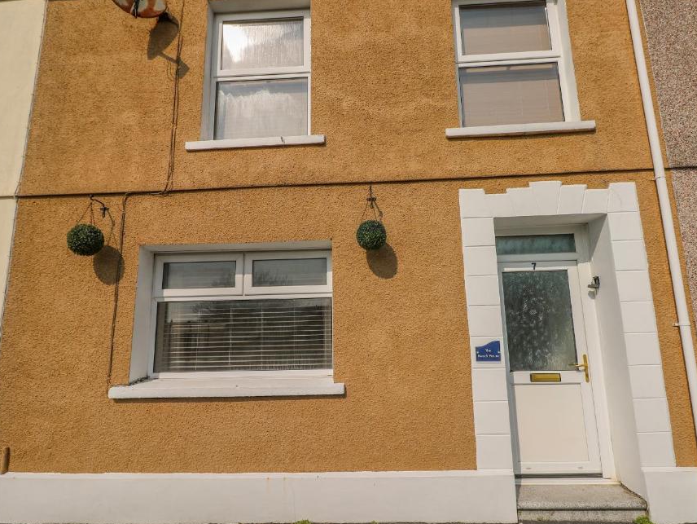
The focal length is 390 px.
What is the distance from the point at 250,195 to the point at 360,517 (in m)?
2.98

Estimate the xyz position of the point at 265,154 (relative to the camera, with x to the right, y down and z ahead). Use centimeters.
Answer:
(-79, -104, 383)

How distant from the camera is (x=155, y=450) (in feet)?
11.1

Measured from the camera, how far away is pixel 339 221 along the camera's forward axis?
3.63 meters

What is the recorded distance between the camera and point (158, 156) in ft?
12.9

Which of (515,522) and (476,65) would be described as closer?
(515,522)

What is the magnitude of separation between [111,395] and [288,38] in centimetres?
397

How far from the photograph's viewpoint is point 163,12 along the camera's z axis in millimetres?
4095

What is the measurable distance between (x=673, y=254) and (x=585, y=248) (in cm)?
69

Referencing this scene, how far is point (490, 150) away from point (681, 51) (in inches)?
81.9

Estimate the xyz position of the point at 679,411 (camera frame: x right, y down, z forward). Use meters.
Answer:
(2.76, 1.24, 3.08)

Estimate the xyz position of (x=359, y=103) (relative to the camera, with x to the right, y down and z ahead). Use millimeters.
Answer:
(116, -1538, 3839)

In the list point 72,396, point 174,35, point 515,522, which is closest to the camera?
point 515,522

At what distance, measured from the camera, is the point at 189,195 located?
3.82 m

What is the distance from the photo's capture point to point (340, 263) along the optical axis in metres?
3.55

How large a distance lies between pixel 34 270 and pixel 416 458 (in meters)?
3.90

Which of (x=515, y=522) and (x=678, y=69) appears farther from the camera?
(x=678, y=69)

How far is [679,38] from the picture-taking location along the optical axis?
3.65 m

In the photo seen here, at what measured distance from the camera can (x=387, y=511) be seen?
312 cm

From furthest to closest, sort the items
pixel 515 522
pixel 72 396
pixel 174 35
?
pixel 174 35
pixel 72 396
pixel 515 522

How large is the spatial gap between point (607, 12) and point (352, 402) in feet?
14.7

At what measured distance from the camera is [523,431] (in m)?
3.51
